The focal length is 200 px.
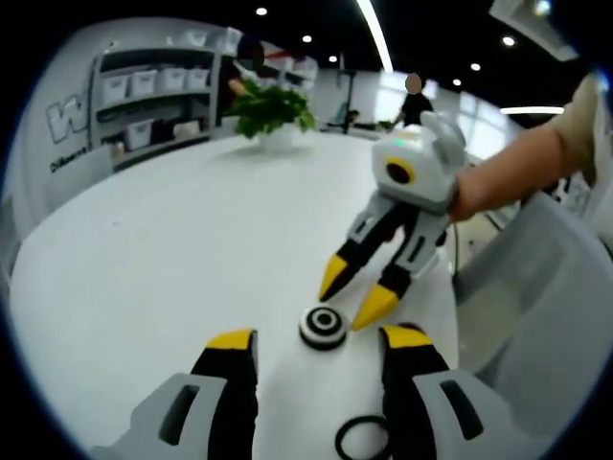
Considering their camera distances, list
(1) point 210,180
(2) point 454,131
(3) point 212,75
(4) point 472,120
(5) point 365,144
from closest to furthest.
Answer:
(2) point 454,131 → (1) point 210,180 → (5) point 365,144 → (3) point 212,75 → (4) point 472,120

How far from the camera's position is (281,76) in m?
2.563

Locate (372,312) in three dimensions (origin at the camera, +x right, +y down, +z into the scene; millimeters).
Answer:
(47, 64, 156)

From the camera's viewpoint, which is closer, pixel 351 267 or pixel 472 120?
pixel 351 267

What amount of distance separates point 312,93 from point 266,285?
5.082 m

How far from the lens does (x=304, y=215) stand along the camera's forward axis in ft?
1.156

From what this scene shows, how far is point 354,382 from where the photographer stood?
13.4 centimetres

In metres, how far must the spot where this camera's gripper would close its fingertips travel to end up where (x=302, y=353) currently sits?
0.059

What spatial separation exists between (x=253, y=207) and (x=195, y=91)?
2.146 meters

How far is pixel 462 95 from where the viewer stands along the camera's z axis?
301.7 centimetres

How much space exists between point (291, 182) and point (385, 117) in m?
4.767

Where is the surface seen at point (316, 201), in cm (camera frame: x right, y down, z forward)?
(0.4, -6.8, 40.5)

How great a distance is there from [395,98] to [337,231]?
506.2 cm

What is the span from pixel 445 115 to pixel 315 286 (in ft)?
0.703

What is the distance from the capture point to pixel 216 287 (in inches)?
7.96

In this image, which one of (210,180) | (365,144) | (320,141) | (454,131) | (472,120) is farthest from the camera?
(472,120)

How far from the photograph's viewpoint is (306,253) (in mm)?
268

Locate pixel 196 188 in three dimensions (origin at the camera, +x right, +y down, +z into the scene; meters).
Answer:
(-0.283, -0.114, 0.423)

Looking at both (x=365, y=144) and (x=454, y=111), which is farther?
(x=454, y=111)

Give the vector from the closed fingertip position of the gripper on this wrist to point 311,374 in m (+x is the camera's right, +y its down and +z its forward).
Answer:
(-0.006, 0.054, 0.023)

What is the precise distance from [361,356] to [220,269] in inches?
7.16

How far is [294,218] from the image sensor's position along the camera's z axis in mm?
342

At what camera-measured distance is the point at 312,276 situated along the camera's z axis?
234 mm

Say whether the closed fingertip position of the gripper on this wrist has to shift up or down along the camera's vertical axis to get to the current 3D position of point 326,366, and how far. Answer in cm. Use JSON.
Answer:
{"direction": "down", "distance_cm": 5.1}

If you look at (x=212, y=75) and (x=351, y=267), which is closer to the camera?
(x=351, y=267)

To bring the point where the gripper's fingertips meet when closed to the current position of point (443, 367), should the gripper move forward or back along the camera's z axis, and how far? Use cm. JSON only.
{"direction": "back", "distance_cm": 6.0}

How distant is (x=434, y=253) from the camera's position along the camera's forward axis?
0.151 metres
